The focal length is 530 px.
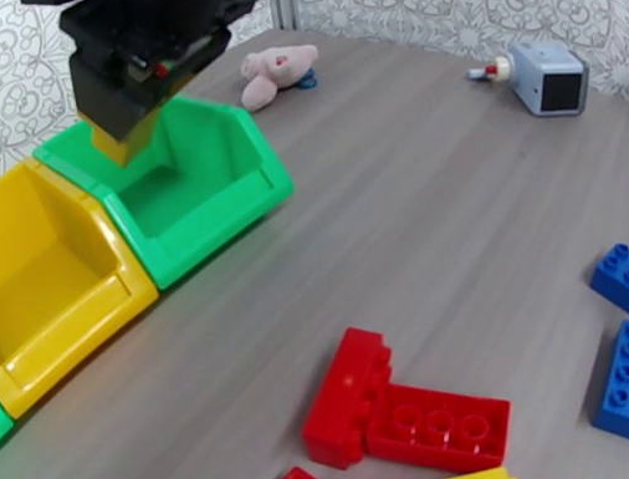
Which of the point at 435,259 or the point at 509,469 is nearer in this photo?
the point at 509,469

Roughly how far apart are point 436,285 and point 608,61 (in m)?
0.426

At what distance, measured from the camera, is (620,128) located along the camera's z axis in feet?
1.405

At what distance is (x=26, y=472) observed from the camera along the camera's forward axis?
24.4 centimetres

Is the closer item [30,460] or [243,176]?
[30,460]

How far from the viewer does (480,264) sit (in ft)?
1.053

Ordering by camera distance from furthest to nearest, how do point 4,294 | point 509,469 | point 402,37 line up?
point 402,37 > point 4,294 > point 509,469

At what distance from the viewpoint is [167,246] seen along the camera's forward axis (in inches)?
12.15

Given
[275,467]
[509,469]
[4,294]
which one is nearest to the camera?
[509,469]

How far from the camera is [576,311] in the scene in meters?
0.280

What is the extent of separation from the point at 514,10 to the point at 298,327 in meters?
0.501

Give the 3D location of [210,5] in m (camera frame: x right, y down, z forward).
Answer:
(-0.051, -0.113, 0.227)

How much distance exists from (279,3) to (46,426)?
695 mm

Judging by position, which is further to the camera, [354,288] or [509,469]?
[354,288]

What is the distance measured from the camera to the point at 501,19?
585 millimetres

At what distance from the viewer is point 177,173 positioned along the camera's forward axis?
17.67 inches

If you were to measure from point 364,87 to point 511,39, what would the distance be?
0.228 meters

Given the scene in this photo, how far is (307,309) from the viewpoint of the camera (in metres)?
0.314

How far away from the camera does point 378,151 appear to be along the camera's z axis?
17.14 inches

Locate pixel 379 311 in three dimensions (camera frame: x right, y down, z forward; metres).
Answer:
(0.039, 0.042, 0.303)

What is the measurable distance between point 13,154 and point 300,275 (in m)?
0.403

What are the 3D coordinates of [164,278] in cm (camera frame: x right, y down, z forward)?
(-9.0, 2.2, 30.2)

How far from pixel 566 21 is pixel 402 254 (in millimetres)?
416
